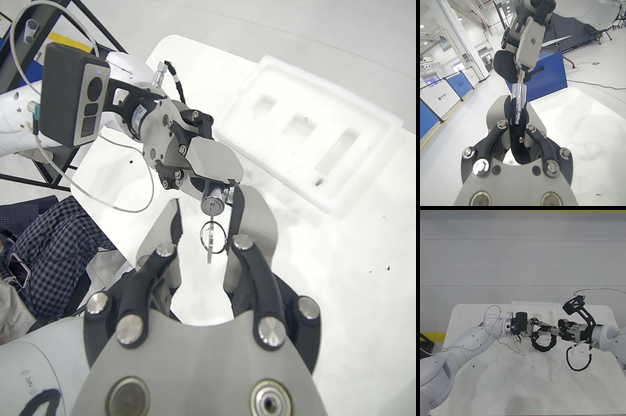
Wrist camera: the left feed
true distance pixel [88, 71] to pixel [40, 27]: 81.5 centimeters
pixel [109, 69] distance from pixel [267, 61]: 38.2 centimeters
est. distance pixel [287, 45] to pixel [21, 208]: 179.3 centimeters
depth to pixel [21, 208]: 100.7 centimeters
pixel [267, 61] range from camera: 38.1 centimeters
